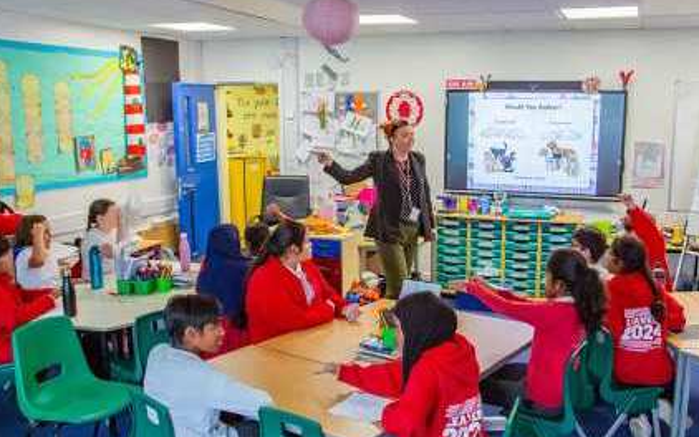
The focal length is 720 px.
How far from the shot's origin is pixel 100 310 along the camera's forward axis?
13.4 feet

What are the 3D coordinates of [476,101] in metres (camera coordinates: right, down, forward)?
(1.23, -1.13, 6.96)

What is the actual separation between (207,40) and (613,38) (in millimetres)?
4339

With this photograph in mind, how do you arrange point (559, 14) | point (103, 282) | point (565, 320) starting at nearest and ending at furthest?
point (565, 320) < point (103, 282) < point (559, 14)

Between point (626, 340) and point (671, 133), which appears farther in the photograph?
point (671, 133)

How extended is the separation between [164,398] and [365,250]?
4.18 metres

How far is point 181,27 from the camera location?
7.08 metres

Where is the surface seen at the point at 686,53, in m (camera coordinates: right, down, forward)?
(3.02, -1.48, 6.28)

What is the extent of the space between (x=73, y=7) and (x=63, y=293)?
278 centimetres

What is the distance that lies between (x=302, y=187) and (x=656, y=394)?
14.6ft

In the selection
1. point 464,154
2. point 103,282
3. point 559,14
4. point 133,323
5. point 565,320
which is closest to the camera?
point 565,320

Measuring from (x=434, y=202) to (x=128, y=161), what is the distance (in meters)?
3.09

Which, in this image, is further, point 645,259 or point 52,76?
point 52,76

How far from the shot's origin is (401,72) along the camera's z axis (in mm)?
7308

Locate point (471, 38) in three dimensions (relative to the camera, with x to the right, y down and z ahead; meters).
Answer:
(1.19, -1.74, 6.99)

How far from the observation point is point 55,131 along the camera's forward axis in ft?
21.4

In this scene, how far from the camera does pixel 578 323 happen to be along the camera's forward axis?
314cm

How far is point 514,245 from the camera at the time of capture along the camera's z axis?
6562 mm

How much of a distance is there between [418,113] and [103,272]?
370cm

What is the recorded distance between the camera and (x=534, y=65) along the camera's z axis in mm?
6779

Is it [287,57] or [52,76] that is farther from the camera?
[287,57]

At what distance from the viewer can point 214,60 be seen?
8295 mm

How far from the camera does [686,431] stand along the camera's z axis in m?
3.94
